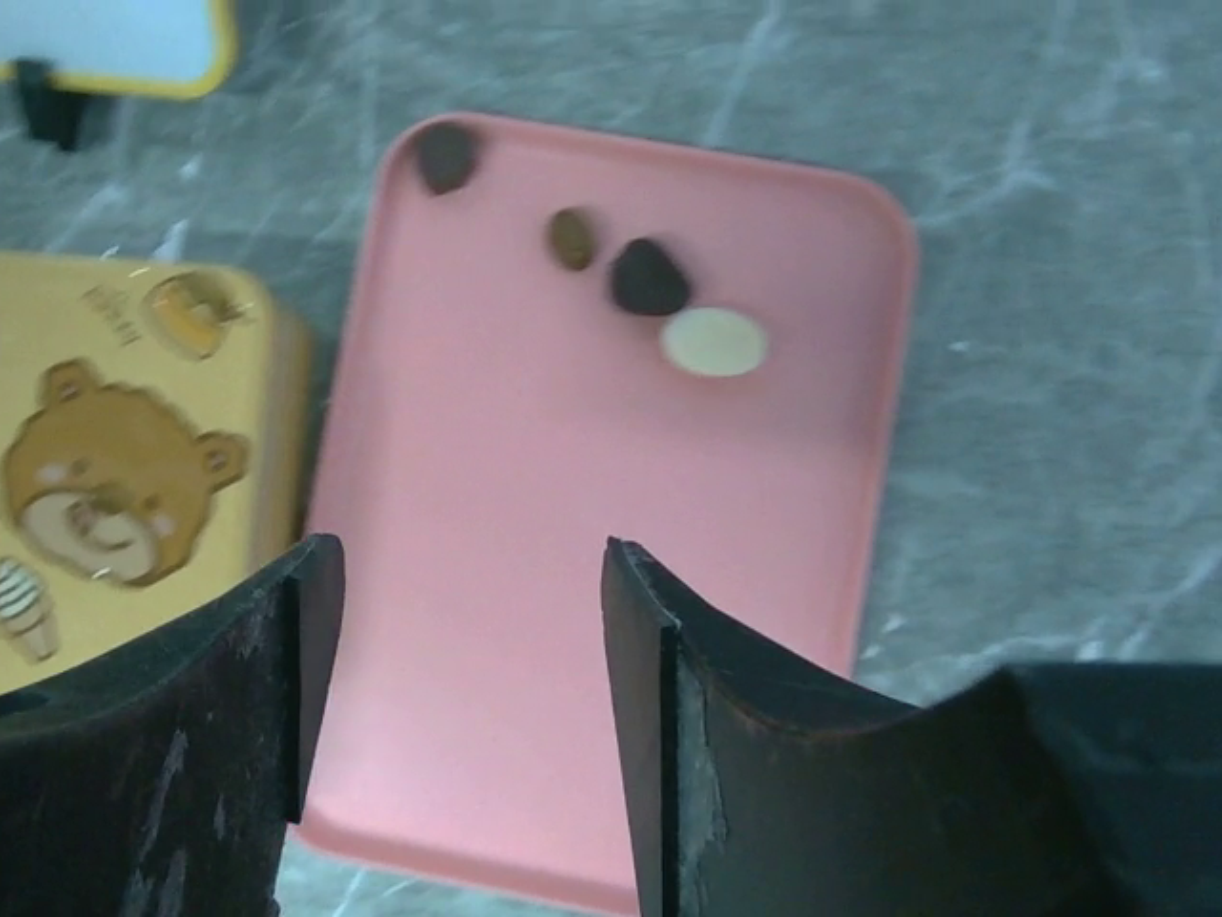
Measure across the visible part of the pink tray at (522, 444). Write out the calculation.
Physical size ~ 22.7 cm
Opposite edges: (319, 473), (865, 566)
Apparent size = sqrt((865 - 319)**2 + (566 - 473)**2) = 554 px
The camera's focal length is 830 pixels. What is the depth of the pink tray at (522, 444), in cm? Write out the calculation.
Distance from the camera = focal length * physical size / apparent size = 830 * 22.7 / 554 = 34.0 cm
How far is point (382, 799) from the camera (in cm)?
34.0
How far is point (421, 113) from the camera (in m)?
0.356
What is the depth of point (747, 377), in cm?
34.1
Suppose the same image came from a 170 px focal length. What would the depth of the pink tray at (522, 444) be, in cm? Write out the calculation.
Distance from the camera = focal length * physical size / apparent size = 170 * 22.7 / 554 = 7.0 cm
